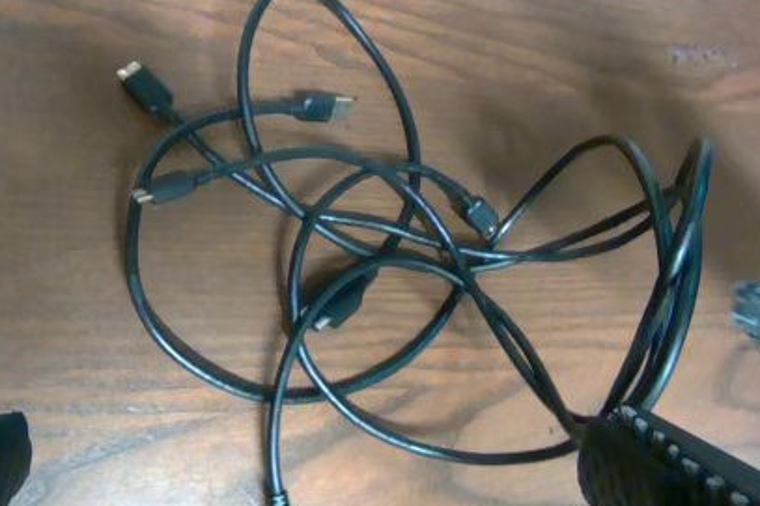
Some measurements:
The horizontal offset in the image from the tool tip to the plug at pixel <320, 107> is 0.5 centimeters to the right.
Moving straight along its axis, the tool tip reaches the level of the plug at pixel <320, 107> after 24.7 centimeters.
